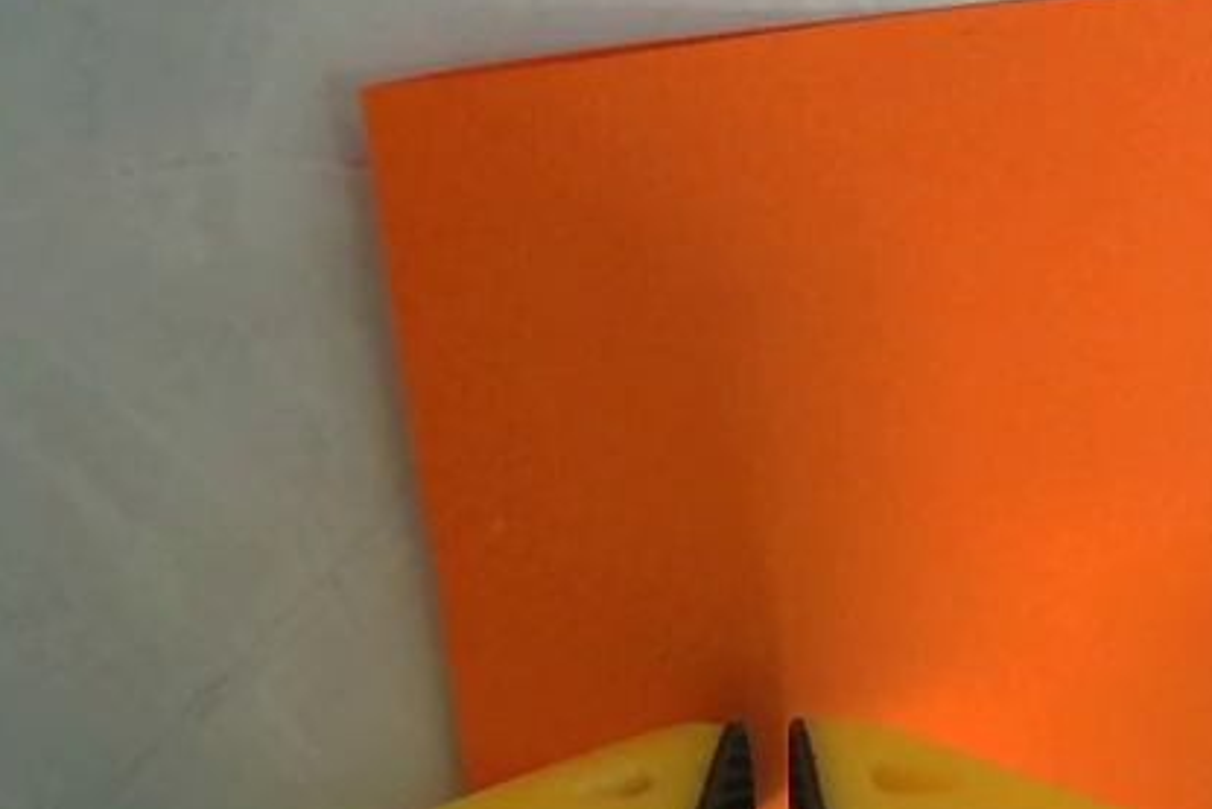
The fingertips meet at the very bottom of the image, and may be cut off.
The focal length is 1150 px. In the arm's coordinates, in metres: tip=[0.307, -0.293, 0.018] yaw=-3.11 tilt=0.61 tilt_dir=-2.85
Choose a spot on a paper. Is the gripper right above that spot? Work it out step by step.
Paper: pixel (883, 372)
Spot straight below the gripper: (756, 774)
Offset right in the picture ≈ 0.011 m
Offset up in the picture ≈ 0.033 m
Picture right, in the arm's axes = (cos(yaw), sin(yaw)) = (cos(-3.11), sin(-3.11)) = (-1.000, -0.032)
Picture up, in the arm's axes = (-sin(yaw), cos(yaw)) = (0.032, -1.000)
Move = offset right × picture right + offset up × picture up = 0.011 × (-1.000, -0.032) + 0.033 × (0.032, -1.000) = (-0.010, -0.033) m
Goal = tip + move = (0.307, -0.293) + (-0.010, -0.033) = (0.297, -0.326) m
Length of the move = √((-0.010)² + (-0.033)²) = 0.034 m
Lined up (within 0.02 m)? 0.034 ≥ 0.02, so no
